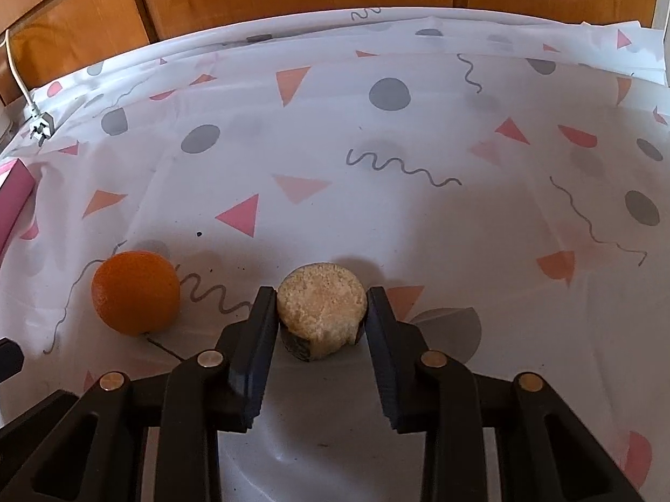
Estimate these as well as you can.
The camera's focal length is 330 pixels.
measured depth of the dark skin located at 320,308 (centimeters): 11
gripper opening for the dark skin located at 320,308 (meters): 0.03
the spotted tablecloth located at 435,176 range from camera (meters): 0.18
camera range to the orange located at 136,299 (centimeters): 12
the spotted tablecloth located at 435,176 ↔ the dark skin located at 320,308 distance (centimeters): 11
